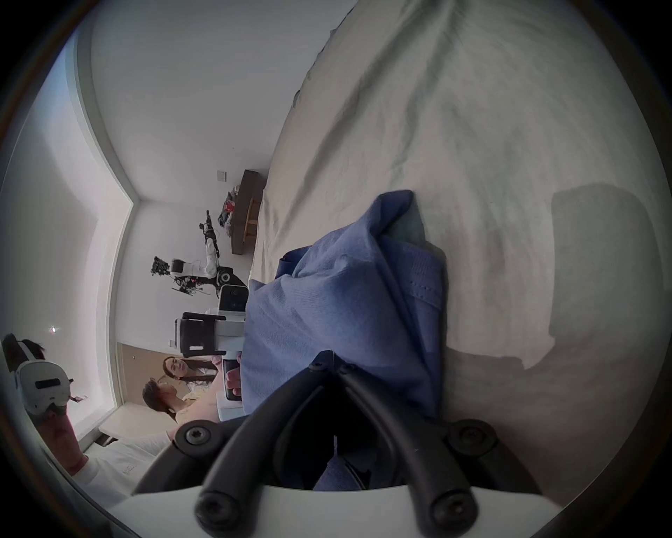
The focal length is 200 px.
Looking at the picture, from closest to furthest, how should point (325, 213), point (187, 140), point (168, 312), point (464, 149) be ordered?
point (464, 149)
point (325, 213)
point (187, 140)
point (168, 312)

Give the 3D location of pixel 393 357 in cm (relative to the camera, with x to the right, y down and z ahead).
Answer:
(2.3, 3.6, 7.4)

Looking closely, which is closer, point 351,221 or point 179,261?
point 351,221

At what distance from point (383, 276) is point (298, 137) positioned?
19.07 inches

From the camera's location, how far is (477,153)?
5.5 centimetres

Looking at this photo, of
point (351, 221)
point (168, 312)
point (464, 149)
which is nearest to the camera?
point (464, 149)

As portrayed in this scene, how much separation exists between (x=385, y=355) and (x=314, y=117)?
0.400 metres

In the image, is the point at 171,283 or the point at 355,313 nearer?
the point at 355,313

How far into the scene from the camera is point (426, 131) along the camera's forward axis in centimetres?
7.8

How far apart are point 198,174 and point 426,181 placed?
237.2 centimetres

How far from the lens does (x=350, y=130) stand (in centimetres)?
15.0

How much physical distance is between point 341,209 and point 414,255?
8.8 cm

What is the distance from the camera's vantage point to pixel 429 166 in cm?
7.7

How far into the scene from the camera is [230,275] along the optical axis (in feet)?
5.694

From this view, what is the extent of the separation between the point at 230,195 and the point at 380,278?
2.198 metres

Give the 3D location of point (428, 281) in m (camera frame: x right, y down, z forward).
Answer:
(0.037, 0.005, 0.075)

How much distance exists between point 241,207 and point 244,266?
0.990 metres

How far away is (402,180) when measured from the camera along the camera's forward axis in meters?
0.094

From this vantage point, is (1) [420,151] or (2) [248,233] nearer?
(1) [420,151]

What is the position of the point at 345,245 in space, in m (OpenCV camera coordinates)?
(0.005, -0.012, 0.104)

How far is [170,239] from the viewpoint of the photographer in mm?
1963

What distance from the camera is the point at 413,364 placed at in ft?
0.234

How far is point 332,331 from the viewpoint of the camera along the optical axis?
0.090 meters
